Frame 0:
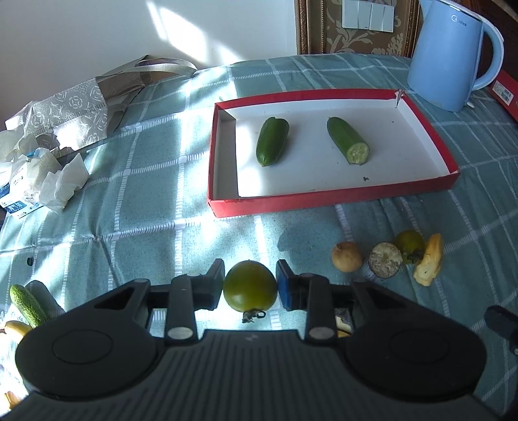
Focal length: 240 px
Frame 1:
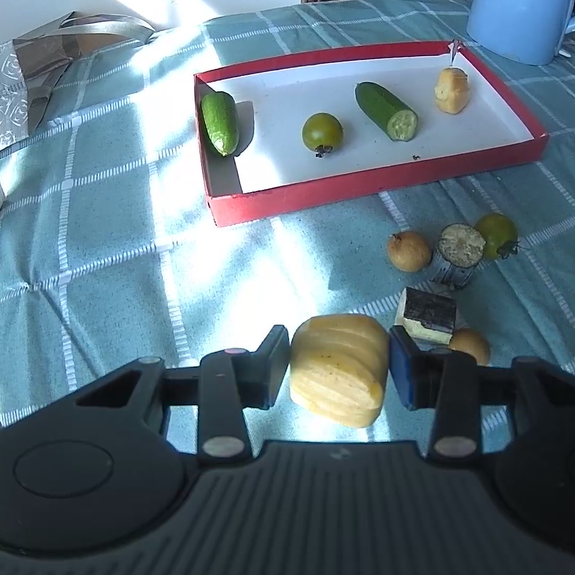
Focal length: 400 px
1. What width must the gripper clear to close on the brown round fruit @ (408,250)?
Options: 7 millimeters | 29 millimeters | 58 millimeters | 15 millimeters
29 millimeters
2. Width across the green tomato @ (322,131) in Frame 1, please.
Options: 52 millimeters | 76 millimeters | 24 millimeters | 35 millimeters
35 millimeters
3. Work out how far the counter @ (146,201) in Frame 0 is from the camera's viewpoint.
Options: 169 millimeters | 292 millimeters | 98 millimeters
292 millimeters
